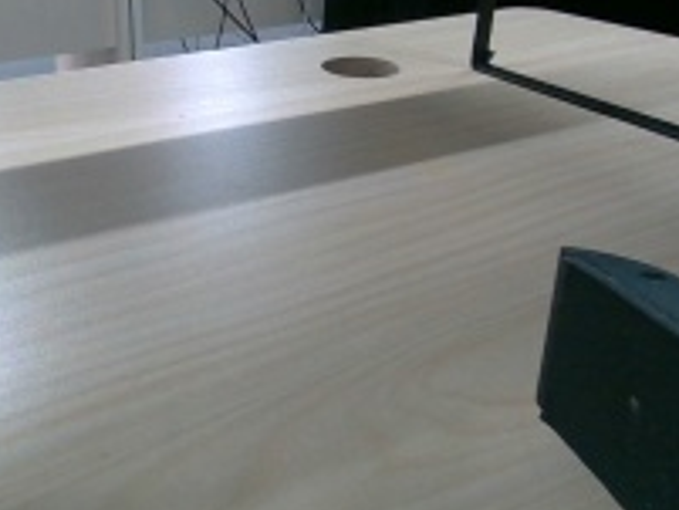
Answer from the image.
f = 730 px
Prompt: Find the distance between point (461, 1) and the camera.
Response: About 53.1 inches.

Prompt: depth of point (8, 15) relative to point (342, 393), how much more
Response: About 36.6 inches.

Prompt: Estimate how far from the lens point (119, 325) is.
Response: The camera is 10.0 inches from point (119, 325).

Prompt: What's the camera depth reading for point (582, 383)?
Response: Looks like 4.1 inches.

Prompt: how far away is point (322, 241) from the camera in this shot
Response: It's roughly 12.7 inches from the lens.

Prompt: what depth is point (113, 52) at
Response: Around 51.8 inches.

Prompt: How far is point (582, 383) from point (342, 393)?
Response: The distance is about 5.4 inches.

